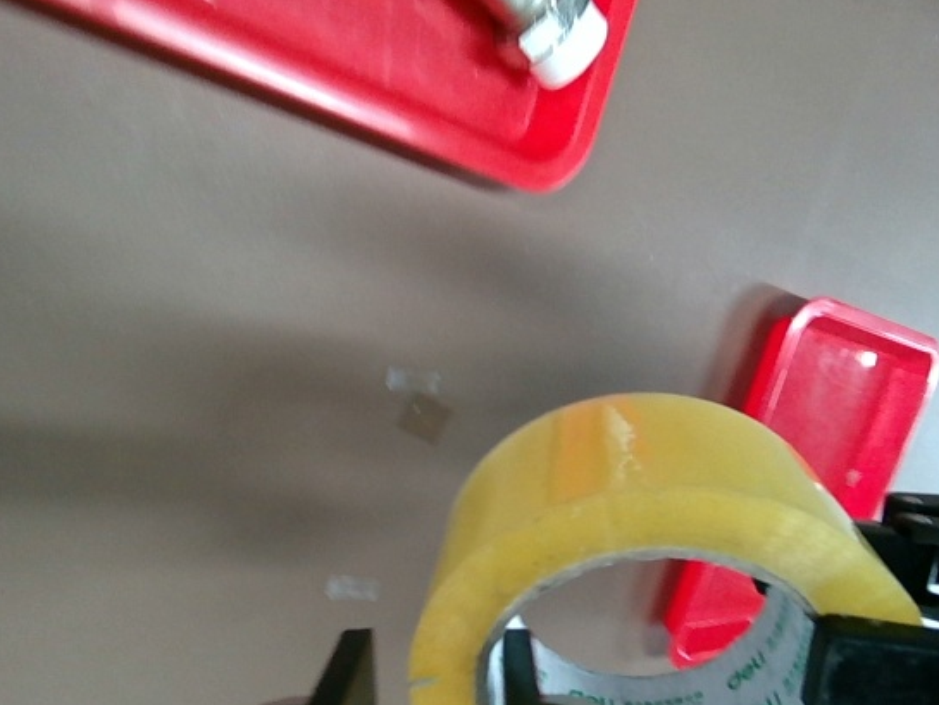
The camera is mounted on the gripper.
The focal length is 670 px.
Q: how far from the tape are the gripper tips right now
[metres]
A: 0.070 meters.
